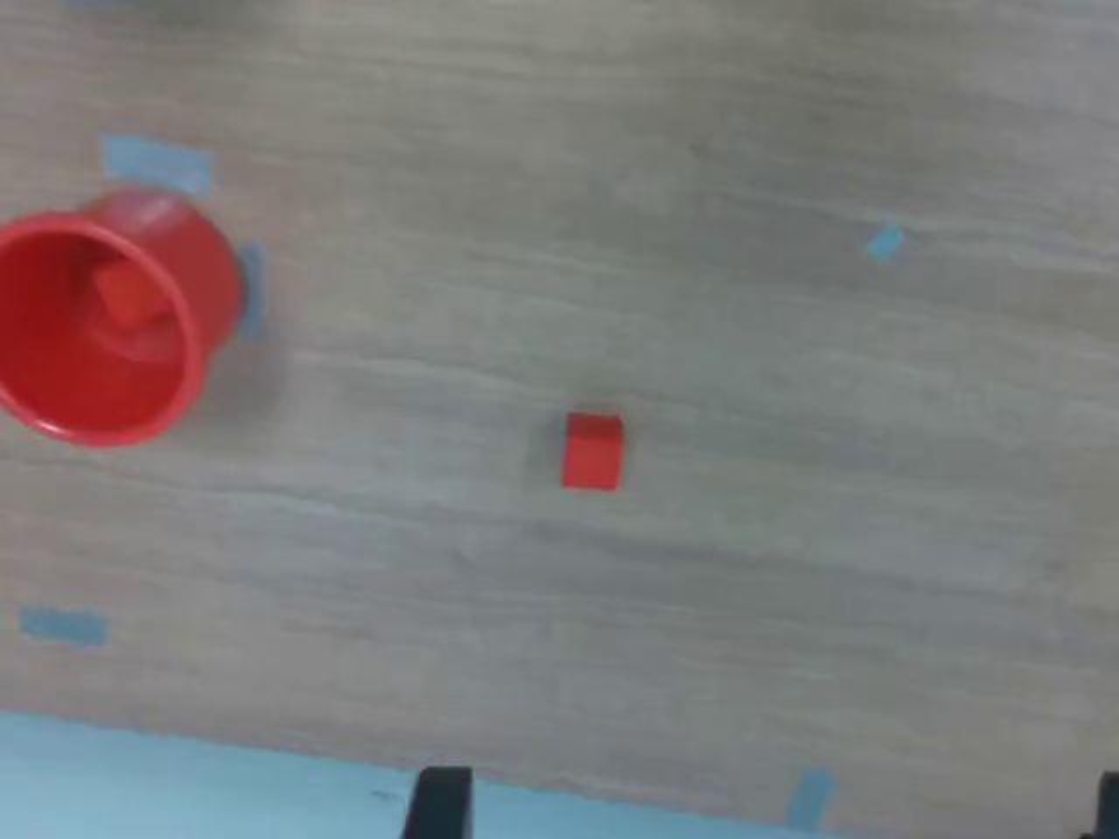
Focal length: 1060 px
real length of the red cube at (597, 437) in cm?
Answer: 3.4 centimetres
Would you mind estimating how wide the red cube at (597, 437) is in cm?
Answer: 2.4 centimetres
